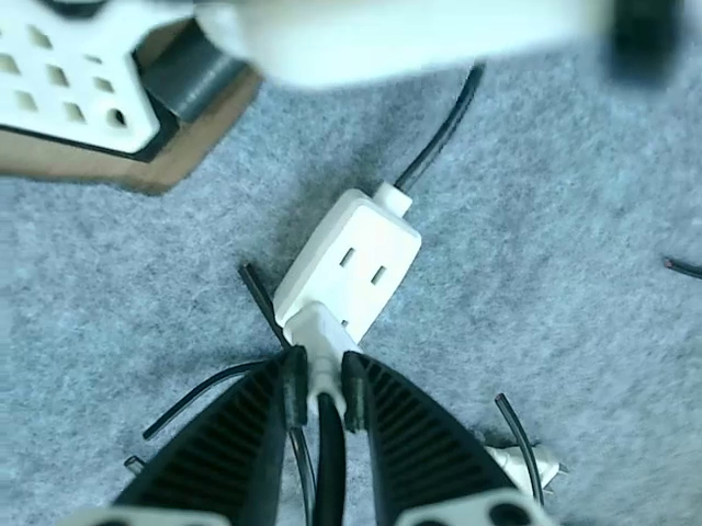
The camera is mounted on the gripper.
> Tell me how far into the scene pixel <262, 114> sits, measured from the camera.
15.2 cm
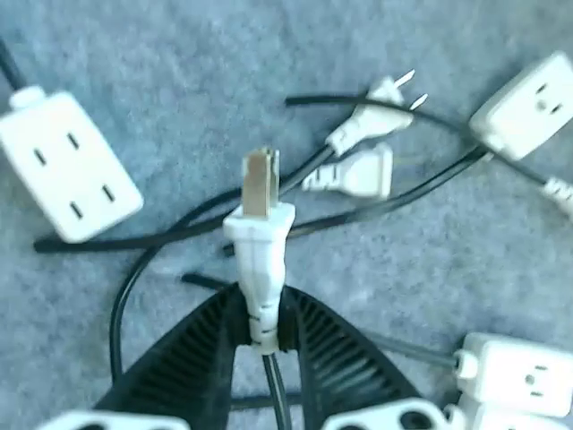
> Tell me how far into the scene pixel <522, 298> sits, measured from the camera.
20.9 cm
